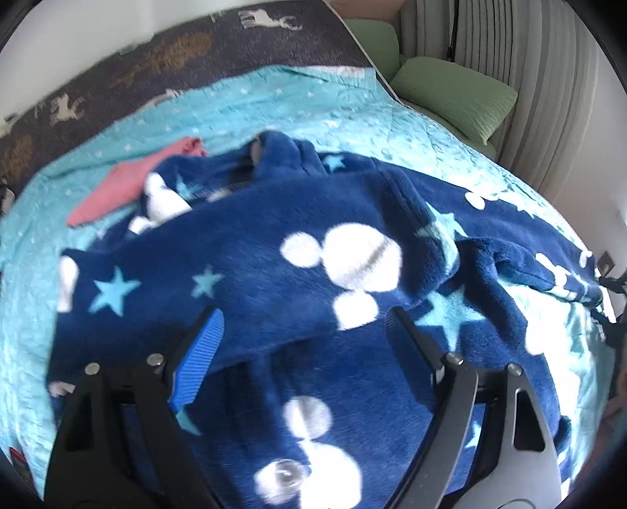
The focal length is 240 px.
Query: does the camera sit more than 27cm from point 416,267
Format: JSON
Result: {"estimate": false}
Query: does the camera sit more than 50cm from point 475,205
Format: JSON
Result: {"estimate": false}
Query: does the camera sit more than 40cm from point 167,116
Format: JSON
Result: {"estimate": true}
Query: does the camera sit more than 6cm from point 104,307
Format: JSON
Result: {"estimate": true}
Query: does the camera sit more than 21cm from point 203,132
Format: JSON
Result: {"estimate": true}
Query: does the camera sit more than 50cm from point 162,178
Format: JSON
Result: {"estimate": false}
